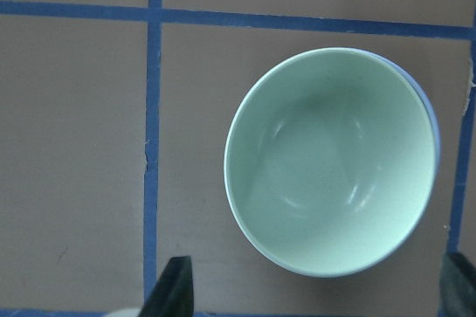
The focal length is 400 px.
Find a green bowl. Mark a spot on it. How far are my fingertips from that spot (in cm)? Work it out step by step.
Where the fingertips would meet: at (313, 263), depth ~ 16.0 cm
Green bowl: at (333, 147), depth ~ 30.7 cm
Forward = object depth - fingertip depth = 30.7 - 16.0 = 14.7 cm
Right of the fingertips ~ 2.6 cm
Down from the fingertips ~ -3.5 cm
Distance = sqrt(forward**2 + right**2 + down**2) = sqrt(14.7**2 + 2.6**2 + (-3.5)**2) = 15.3 cm
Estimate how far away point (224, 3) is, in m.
0.30
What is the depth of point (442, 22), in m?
0.30
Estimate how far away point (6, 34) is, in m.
0.29
